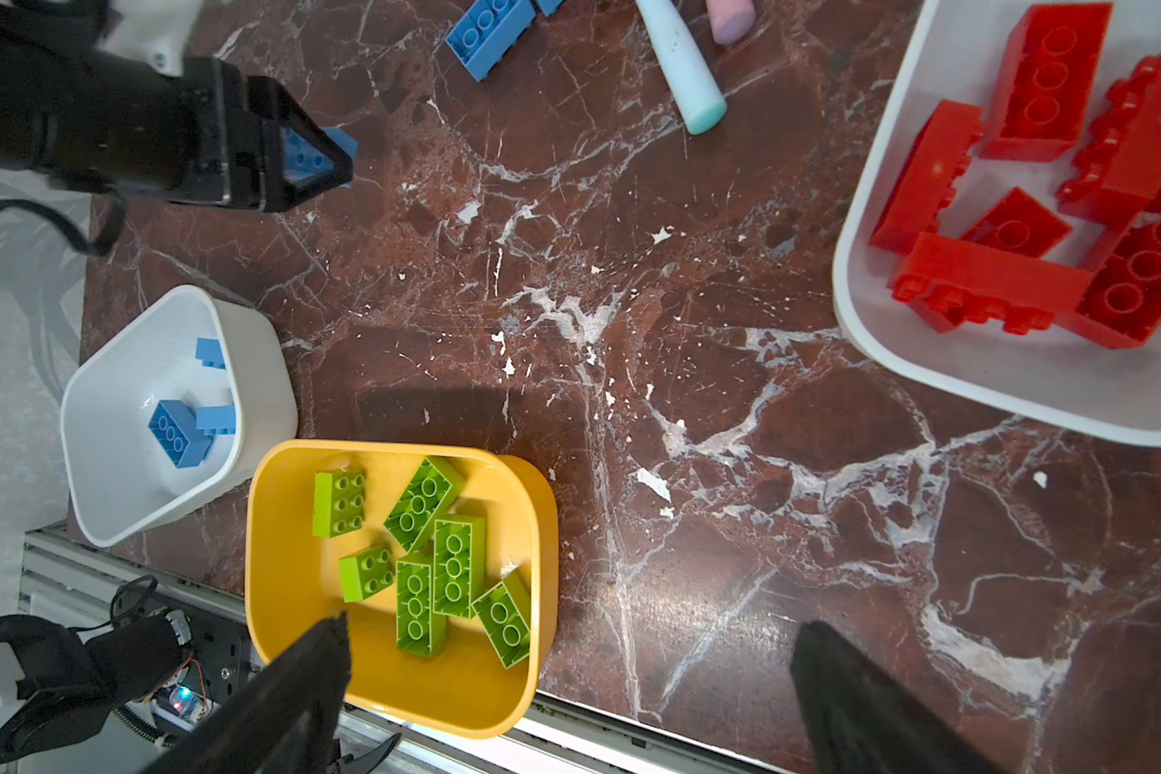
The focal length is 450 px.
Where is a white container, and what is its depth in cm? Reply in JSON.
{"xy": [131, 491], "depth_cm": 46.7}
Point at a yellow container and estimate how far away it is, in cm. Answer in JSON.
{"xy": [458, 693], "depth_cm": 30.5}
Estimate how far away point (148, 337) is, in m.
0.43
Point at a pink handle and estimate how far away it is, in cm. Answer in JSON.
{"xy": [731, 7], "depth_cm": 27.7}
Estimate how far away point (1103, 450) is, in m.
0.23
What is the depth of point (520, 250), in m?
0.35
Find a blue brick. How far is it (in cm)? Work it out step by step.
Pixel: (172, 424)
Edges: (157, 404), (201, 461)
Span in pixels = √((201 − 157)² + (461 − 404)²) = 72 px
True span ≈ 7.4 cm
Distance from the camera = focal length × true span / span in pixels = 450 × 7.4 / 72 = 46.2 cm
